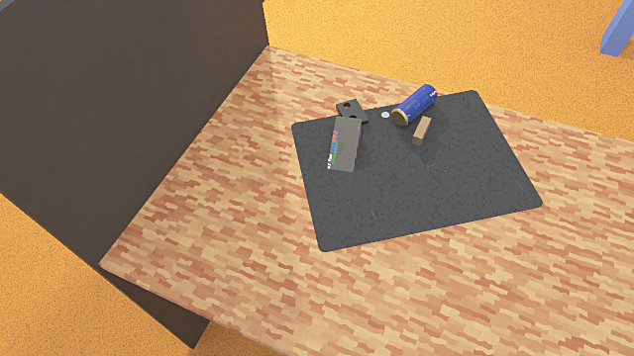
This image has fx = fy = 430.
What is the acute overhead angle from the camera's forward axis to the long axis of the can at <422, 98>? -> About 49 deg.
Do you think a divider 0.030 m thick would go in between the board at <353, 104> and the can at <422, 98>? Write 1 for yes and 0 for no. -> 1
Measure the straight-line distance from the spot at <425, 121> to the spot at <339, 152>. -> About 0.238 m.
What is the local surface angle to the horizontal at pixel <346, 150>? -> About 22 deg.
